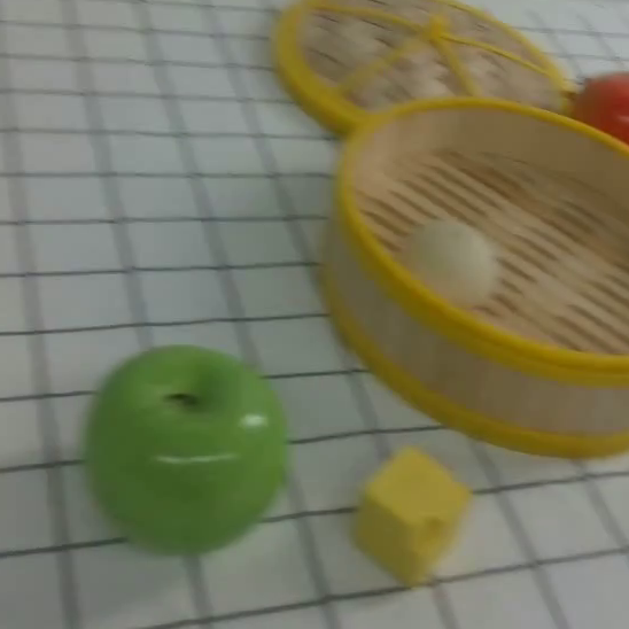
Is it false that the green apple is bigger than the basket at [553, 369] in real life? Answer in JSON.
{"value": "yes"}

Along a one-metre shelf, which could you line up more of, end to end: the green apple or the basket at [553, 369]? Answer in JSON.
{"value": "the green apple"}

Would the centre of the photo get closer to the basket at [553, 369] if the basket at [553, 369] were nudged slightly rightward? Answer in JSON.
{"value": "no"}

